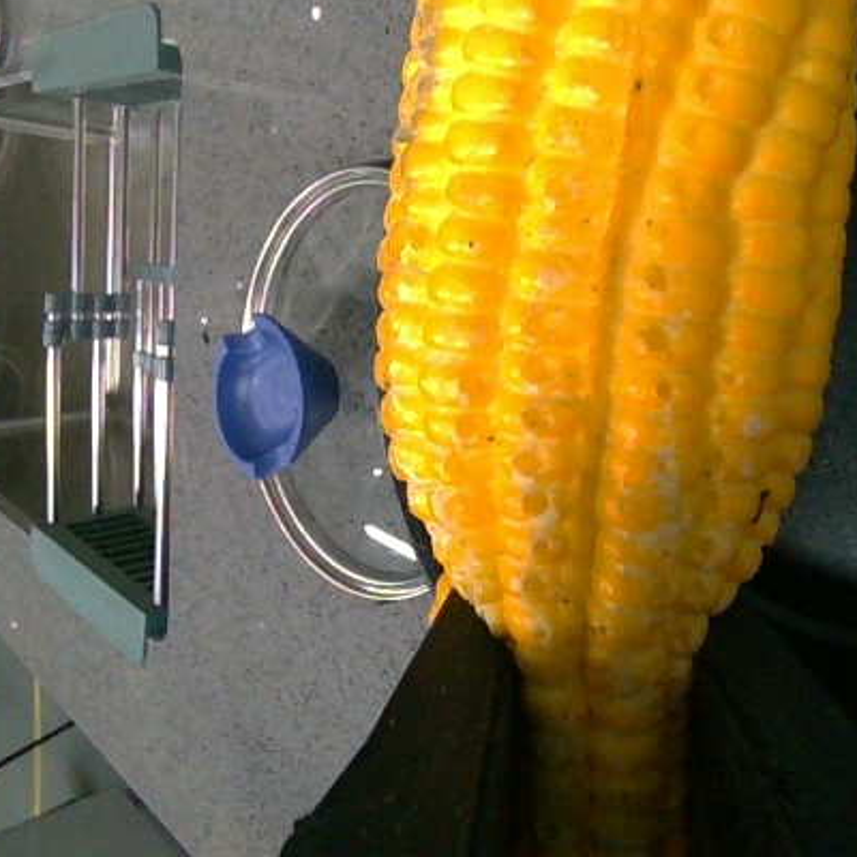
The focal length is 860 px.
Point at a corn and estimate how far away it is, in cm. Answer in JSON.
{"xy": [611, 256], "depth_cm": 7.2}
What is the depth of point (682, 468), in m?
0.073
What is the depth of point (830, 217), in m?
0.075
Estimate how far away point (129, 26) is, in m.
0.468
